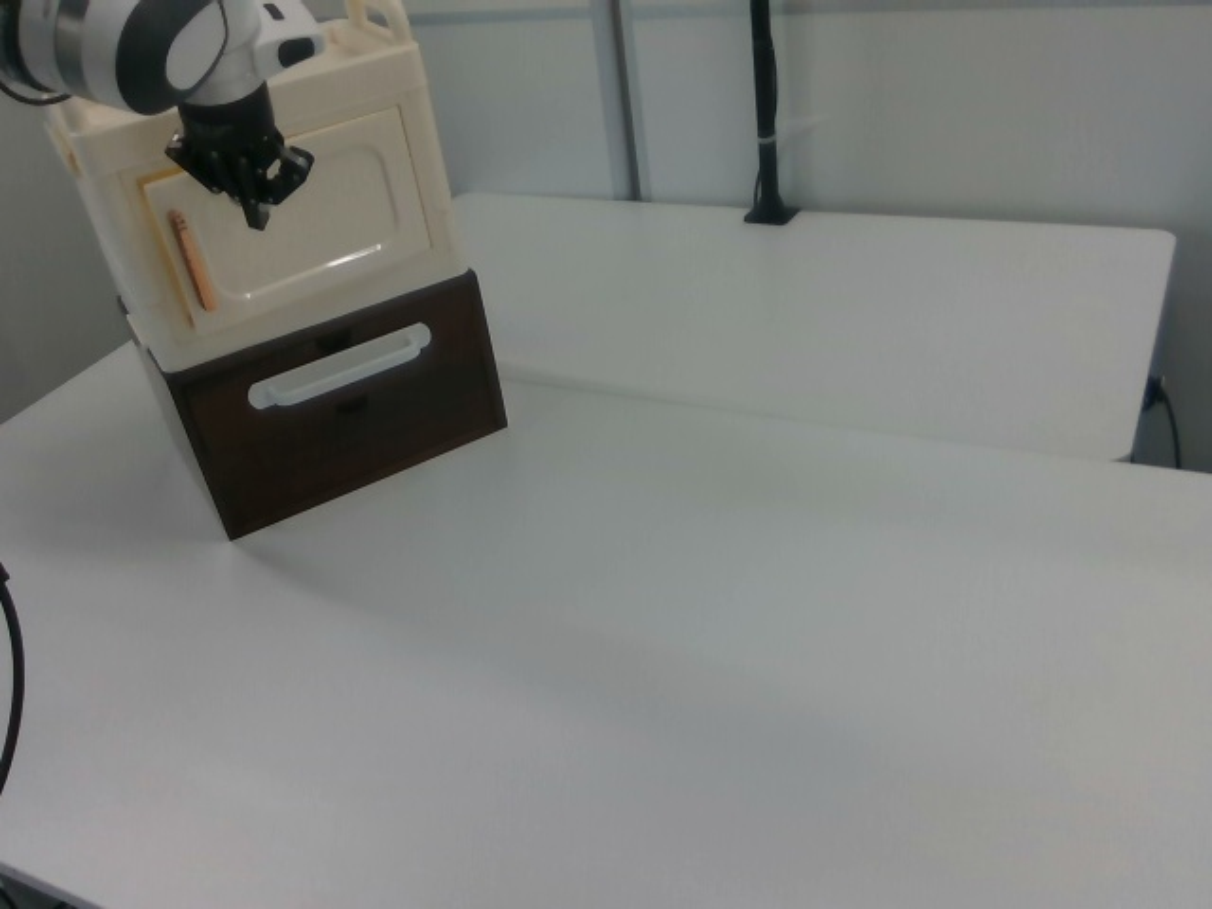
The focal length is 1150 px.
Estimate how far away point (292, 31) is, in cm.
92.0
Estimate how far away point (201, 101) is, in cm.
90.7
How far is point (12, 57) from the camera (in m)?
0.783
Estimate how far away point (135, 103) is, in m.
0.792
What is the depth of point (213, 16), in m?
0.815
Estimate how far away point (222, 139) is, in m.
0.950
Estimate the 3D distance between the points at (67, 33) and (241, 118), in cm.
18.9
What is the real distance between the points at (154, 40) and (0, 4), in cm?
10.3
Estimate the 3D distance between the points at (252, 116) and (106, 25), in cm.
19.5
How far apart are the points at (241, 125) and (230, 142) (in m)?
0.020
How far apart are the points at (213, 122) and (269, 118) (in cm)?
5.3
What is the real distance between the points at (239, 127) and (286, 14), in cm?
9.9
